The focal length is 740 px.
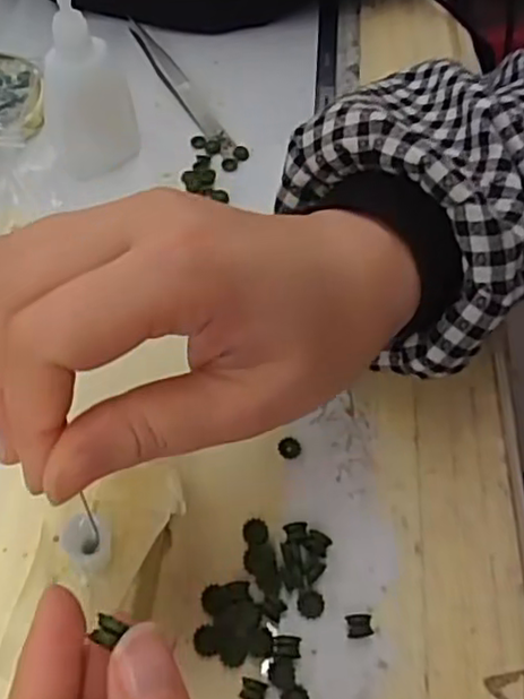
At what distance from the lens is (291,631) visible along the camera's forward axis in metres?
0.253

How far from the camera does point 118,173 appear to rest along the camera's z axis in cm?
35.7

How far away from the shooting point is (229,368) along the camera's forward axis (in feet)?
0.643

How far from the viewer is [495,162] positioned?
0.251 m

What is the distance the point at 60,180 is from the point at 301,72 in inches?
5.96

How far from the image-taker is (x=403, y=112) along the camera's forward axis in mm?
291

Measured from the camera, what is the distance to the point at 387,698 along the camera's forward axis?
0.797 ft

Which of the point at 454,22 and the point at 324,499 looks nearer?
the point at 324,499

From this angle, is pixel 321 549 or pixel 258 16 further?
pixel 258 16

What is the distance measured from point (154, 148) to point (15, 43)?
0.164 meters

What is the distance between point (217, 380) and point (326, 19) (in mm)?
313

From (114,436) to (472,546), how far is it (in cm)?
14.5

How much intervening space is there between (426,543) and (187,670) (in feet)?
0.298

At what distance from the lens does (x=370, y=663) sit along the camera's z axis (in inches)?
9.73

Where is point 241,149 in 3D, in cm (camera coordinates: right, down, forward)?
(-1.1, -10.2, 36.7)

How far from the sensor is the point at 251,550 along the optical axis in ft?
0.859

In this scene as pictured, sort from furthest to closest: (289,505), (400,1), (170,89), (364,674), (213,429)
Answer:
(400,1) > (170,89) > (289,505) > (364,674) > (213,429)

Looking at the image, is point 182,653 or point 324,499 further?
point 324,499

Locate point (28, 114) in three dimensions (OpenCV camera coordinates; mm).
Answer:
(-123, -123, 367)

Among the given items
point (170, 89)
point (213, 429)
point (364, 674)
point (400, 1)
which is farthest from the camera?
point (400, 1)

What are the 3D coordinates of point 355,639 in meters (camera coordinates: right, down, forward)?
(0.029, 0.092, 0.250)

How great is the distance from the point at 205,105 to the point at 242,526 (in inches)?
8.95

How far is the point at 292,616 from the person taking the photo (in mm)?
255
